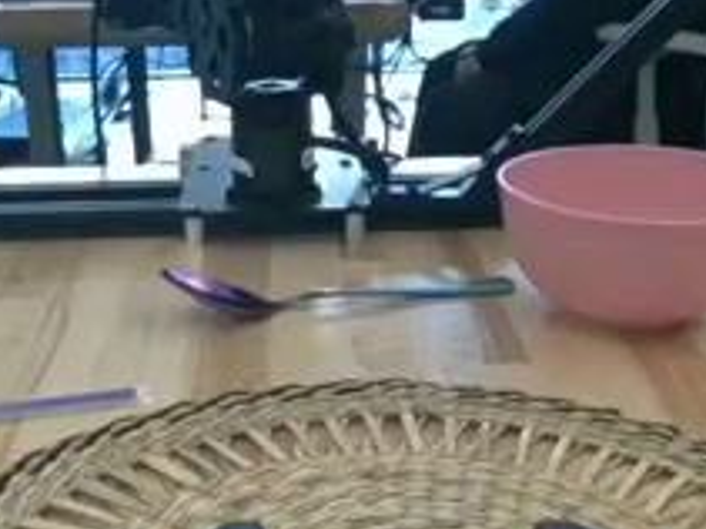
**Question:** How far apart, point to point, are the spoon at (319, 289) and the spot at (446, 165)?
A. 10.2 inches B. 19.3 inches
**Answer:** A

**Question:** Tell me which of the spot at (272, 483) and the spoon at (319, 289) sits nearer to the lens.
A. the spot at (272, 483) B. the spoon at (319, 289)
**Answer:** A

**Question:** Depth ordering question: the spot at (142, 470) in front of the spot at (95, 179) relative to the camera?
A. Yes B. No
**Answer:** A

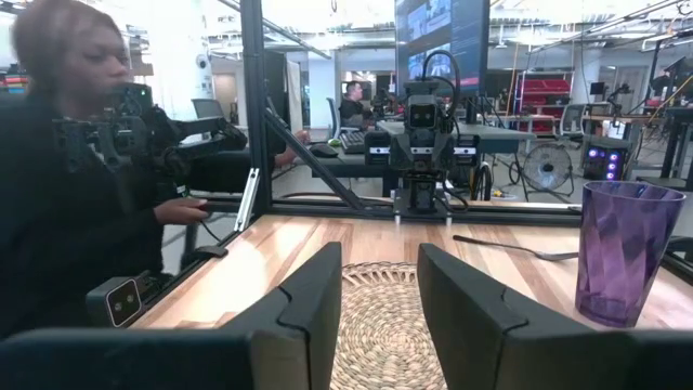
**Question:** How far apart, point to point, are the spot at (325, 64) and the spot at (665, 138)?
A. 339.6 inches B. 661.8 inches C. 89.4 inches D. 174.2 inches
**Answer:** D

**Question:** Tell me which of the spot at (591, 54) and the spot at (194, 73) sits nearer to the lens.
A. the spot at (194, 73) B. the spot at (591, 54)
**Answer:** A

**Question:** Depth ordering question: the spot at (318, 91) in front of the spot at (231, 282) relative to the camera?
A. Yes B. No
**Answer:** B

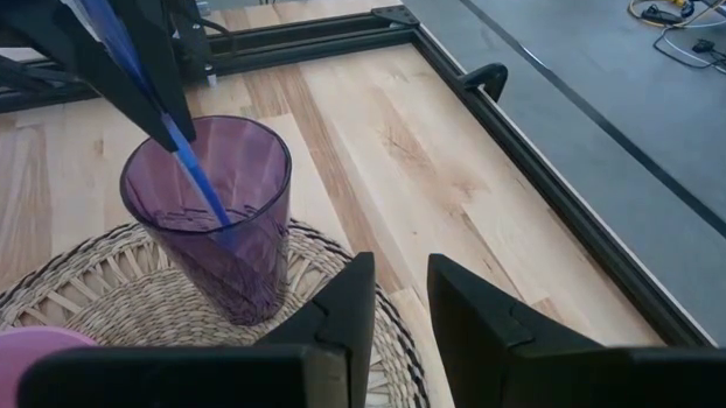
**Question:** How far apart, point to point, are the purple cup at (244, 269) and the spot at (448, 287)?
A. 2.0 inches B. 6.5 inches C. 3.6 inches
**Answer:** B

**Question:** Tell me which of the purple cup at (244, 269) and the spot at (363, 113) sits nearer to the lens.
A. the spot at (363, 113) B. the purple cup at (244, 269)
**Answer:** B

**Question:** Depth ordering question: the spot at (479, 89) in front of the spot at (448, 287) relative to the camera?
A. Yes B. No
**Answer:** B

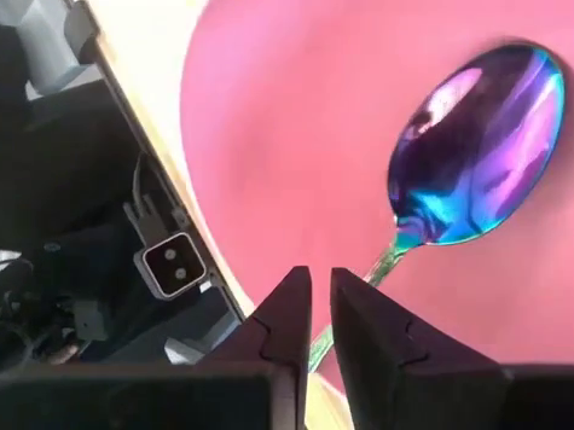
**Question:** How far apart, point to point, are the spot at (158, 220) and the iridescent purple-blue bowl at (476, 155)?
A. 36.8 inches B. 10.6 inches C. 19.7 inches D. 5.7 inches
**Answer:** B

**Question:** Tell me which of the spot at (538, 267) and the spot at (487, 65) sits nearer to the lens.
A. the spot at (487, 65) B. the spot at (538, 267)
**Answer:** A

**Question:** Depth ordering question: the iridescent purple-blue bowl at (476, 155) in front of the spot at (158, 220) relative to the camera?
A. Yes B. No
**Answer:** A

